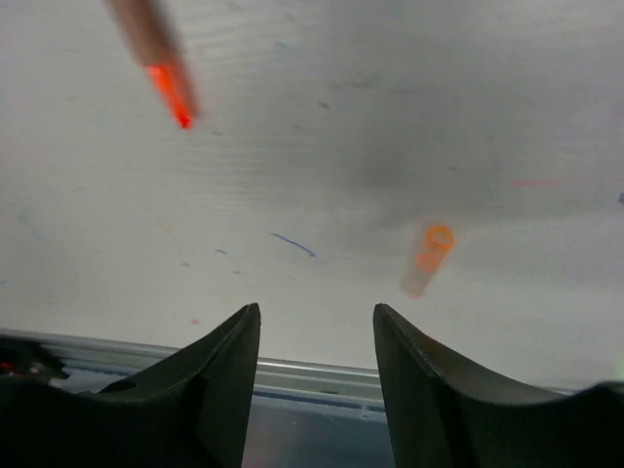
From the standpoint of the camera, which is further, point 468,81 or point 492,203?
point 492,203

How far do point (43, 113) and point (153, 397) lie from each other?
0.15 m

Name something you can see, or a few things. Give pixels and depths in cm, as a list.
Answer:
- pale-orange cap (427, 258): 17.8 cm
- uncapped orange-tipped pen (161, 63): 13.1 cm

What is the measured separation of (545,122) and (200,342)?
12.5 centimetres

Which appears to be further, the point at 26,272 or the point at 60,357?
the point at 60,357

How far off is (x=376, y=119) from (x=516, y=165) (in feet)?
0.17

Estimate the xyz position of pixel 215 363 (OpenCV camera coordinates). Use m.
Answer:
(-0.025, 0.029, 0.091)

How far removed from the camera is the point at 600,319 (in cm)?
18.6

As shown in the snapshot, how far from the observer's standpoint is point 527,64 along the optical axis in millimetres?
110

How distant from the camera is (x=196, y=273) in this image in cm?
22.3

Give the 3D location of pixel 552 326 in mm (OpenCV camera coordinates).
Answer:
(120, 44, 197)

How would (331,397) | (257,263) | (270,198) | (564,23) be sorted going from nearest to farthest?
(564,23), (270,198), (257,263), (331,397)

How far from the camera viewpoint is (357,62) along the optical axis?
0.391 feet

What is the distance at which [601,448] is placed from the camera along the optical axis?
35mm

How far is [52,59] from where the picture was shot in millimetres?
139

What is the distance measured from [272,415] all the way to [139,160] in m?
0.29

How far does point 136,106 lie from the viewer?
0.482 feet

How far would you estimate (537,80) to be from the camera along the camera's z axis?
113 mm
